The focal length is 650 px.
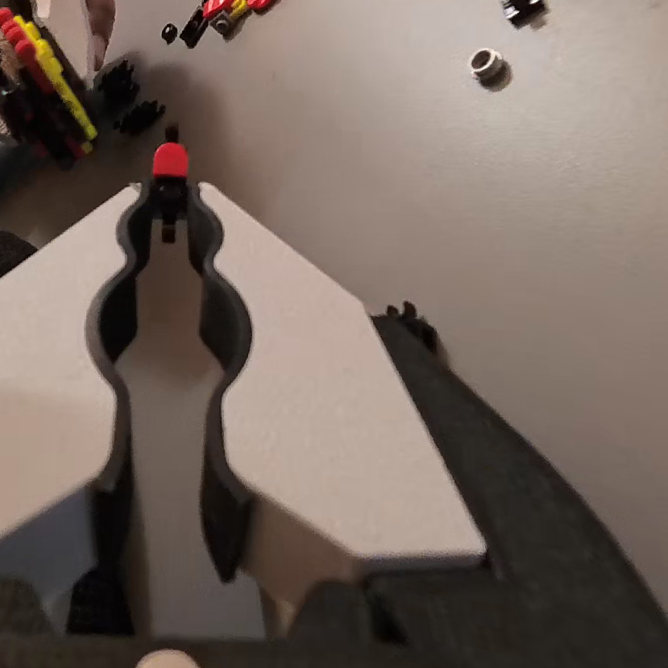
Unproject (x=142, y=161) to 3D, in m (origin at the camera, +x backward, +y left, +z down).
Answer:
(-0.261, 0.083, -0.075)

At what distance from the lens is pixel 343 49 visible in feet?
0.666

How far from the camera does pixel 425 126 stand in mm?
176

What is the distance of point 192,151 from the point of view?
238 mm

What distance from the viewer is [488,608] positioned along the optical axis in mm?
69

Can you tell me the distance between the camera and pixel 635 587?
0.074 metres

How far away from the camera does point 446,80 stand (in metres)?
0.175

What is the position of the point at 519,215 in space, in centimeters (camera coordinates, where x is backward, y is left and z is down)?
(-15.5, -3.8, -2.8)

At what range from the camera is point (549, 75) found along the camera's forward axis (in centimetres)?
15.9

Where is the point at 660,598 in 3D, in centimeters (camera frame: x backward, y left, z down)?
(-12.5, -4.7, 3.9)

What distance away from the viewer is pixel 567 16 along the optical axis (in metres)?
0.160

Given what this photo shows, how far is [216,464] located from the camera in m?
0.074
